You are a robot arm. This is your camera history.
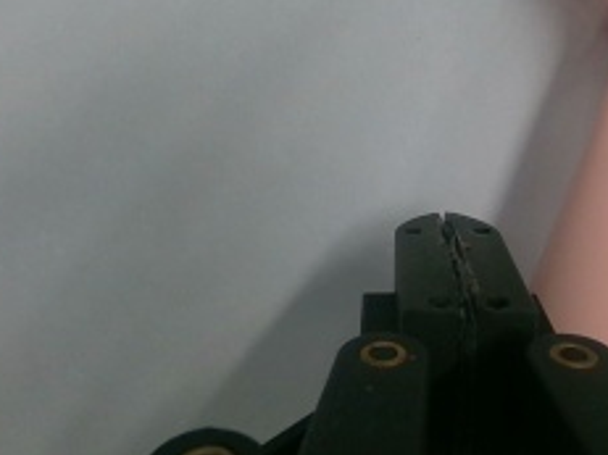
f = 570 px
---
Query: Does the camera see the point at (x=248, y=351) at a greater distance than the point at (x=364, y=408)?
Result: yes
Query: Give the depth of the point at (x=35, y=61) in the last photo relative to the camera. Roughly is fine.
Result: approximately 13 centimetres
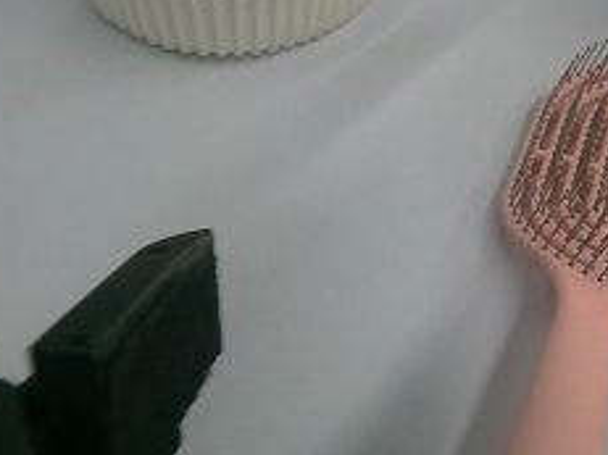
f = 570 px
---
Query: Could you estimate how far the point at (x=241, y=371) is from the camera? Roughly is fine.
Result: approximately 17 centimetres
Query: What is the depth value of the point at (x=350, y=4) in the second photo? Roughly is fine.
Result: approximately 26 centimetres
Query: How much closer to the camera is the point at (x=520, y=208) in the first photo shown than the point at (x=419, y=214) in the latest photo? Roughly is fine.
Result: 9 centimetres
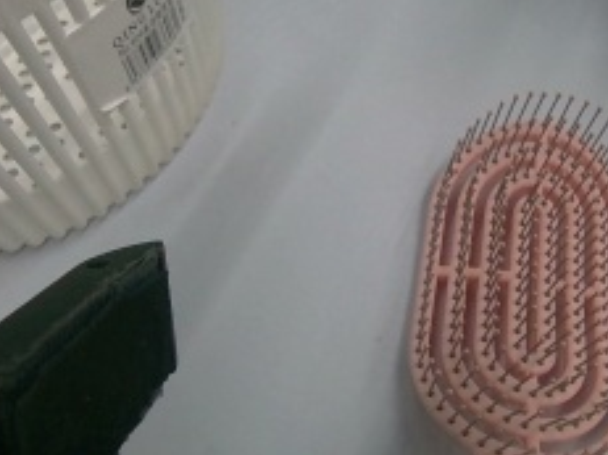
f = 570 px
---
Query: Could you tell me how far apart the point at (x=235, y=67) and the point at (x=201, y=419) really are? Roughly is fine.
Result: approximately 15 centimetres
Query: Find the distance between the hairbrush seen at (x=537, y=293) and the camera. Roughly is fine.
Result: approximately 17 centimetres
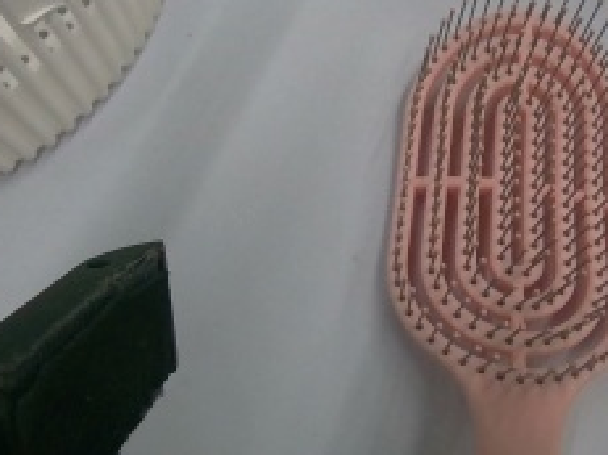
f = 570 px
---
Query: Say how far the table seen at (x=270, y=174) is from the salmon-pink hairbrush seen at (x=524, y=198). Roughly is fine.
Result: approximately 8 centimetres
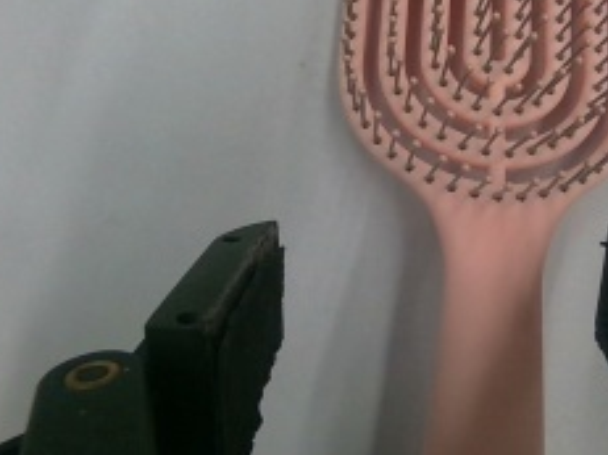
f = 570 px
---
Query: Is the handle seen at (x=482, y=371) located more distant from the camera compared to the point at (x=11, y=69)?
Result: no
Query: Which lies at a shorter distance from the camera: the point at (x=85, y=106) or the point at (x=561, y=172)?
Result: the point at (x=561, y=172)
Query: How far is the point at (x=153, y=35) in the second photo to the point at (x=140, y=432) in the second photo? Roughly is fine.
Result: approximately 20 centimetres
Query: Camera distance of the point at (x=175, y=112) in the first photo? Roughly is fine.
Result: approximately 13 centimetres
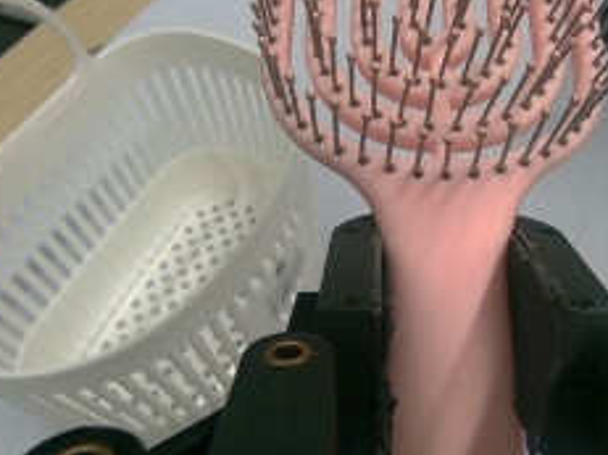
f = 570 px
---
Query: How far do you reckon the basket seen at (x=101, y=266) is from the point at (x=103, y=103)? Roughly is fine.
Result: approximately 8 centimetres
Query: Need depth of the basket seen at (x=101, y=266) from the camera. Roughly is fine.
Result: approximately 29 centimetres
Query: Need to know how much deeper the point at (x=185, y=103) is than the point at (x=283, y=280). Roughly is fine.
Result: approximately 7 centimetres
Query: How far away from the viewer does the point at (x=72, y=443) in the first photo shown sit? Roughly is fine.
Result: approximately 11 centimetres
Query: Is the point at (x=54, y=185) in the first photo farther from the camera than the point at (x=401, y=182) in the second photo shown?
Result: no
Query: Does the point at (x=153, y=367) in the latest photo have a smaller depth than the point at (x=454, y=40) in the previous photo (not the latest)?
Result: no
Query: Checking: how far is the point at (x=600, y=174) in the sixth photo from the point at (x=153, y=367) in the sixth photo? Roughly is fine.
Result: approximately 26 centimetres
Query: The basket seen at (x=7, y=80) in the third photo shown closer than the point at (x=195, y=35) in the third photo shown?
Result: yes
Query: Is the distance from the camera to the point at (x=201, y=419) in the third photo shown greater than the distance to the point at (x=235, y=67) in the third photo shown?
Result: no
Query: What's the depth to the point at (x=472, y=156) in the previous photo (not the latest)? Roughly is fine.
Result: approximately 12 centimetres
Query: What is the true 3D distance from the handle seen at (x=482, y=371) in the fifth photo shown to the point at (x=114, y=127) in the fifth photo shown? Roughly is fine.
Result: approximately 11 centimetres
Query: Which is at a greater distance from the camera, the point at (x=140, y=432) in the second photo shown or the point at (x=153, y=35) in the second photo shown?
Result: the point at (x=153, y=35) in the second photo shown
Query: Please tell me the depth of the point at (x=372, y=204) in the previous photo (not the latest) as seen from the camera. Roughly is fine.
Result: approximately 14 centimetres
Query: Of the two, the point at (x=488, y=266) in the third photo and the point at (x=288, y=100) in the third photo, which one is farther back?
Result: the point at (x=288, y=100) in the third photo
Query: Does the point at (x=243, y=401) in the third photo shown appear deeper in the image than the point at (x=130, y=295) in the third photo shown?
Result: yes
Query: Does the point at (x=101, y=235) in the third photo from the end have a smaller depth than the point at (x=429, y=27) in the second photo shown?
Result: yes
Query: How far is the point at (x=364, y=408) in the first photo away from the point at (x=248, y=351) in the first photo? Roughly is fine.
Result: approximately 5 centimetres
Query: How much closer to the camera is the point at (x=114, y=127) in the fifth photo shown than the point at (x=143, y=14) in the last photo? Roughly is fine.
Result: 31 centimetres
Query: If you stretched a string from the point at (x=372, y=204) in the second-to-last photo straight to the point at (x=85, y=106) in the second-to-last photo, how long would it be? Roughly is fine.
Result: approximately 8 centimetres
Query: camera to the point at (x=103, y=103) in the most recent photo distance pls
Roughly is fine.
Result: approximately 27 centimetres
